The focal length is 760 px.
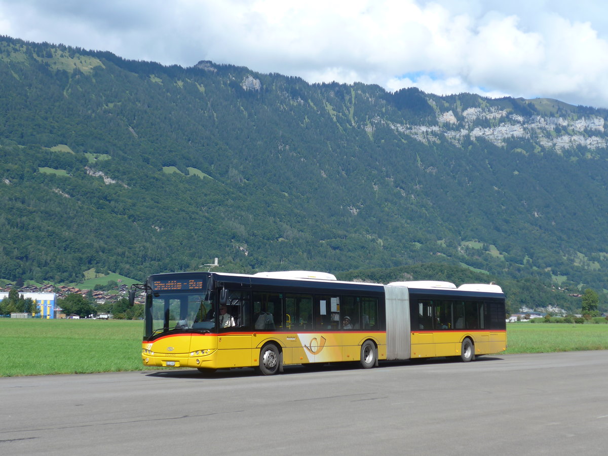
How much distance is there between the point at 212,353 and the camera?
1988 centimetres

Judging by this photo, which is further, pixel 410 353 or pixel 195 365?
pixel 410 353

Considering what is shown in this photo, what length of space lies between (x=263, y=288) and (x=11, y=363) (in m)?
10.6

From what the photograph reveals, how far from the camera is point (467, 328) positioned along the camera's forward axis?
30156 millimetres

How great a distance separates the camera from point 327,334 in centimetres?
2378

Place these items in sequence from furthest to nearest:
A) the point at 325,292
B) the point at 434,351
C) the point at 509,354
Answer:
1. the point at 509,354
2. the point at 434,351
3. the point at 325,292

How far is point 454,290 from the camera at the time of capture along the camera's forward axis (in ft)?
97.2

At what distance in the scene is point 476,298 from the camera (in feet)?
101

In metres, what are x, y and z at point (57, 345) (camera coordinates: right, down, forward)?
(-14.29, 6.82, 44.00)

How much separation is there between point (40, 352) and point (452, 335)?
1932cm

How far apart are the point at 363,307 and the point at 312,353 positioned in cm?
293

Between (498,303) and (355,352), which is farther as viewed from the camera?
(498,303)

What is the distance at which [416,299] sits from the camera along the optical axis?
27844 millimetres

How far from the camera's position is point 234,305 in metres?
20.9

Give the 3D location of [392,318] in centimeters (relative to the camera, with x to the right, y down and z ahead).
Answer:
(309, 315, 2647)

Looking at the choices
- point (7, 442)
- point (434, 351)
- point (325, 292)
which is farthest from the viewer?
point (434, 351)

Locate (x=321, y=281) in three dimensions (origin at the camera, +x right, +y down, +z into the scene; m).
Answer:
(0.55, 1.71, 24.08)

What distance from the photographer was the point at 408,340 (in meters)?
27.1

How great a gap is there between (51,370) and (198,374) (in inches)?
182

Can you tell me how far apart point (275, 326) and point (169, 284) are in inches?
130

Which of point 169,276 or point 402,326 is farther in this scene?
point 402,326

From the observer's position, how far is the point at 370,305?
2558cm

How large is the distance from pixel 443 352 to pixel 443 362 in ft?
4.65
